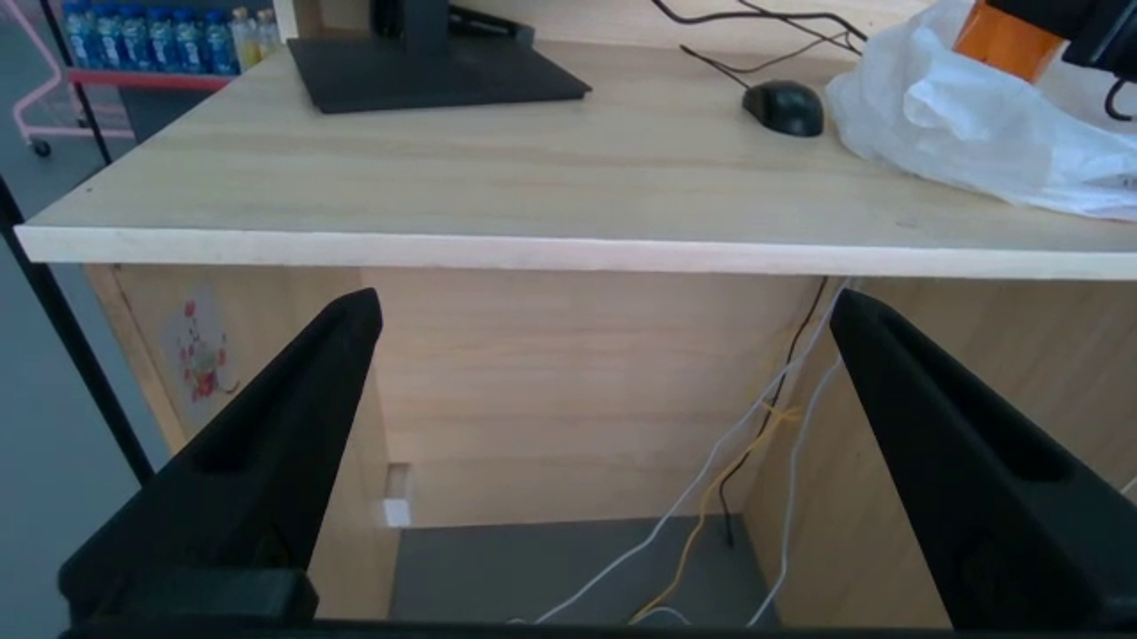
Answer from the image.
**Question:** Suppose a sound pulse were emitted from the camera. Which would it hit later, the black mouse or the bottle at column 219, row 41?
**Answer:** the bottle

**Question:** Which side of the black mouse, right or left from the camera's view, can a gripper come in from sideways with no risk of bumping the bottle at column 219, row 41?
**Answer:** right

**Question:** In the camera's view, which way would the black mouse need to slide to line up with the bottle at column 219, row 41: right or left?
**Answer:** left

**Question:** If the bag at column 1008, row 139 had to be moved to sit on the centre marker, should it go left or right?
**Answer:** left

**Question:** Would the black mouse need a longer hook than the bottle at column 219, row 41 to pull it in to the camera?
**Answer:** no

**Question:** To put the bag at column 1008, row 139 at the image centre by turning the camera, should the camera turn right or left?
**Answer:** right

